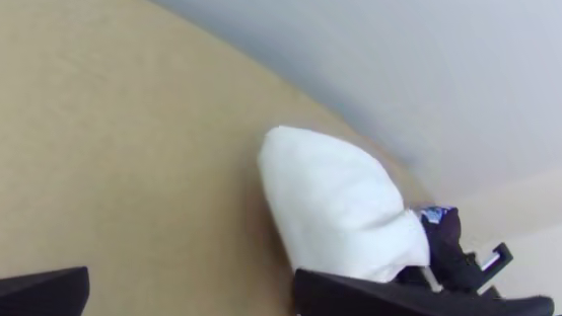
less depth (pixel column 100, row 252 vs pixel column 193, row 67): Pixel column 100, row 252
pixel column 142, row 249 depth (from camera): 29.3 cm
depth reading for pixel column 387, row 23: 48.7 cm
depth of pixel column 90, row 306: 24.0 cm
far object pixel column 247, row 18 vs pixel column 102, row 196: Pixel column 247, row 18
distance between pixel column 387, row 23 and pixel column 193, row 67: 29.6 cm
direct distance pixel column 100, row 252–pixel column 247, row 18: 36.7 cm
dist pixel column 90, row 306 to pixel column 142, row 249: 7.3 cm
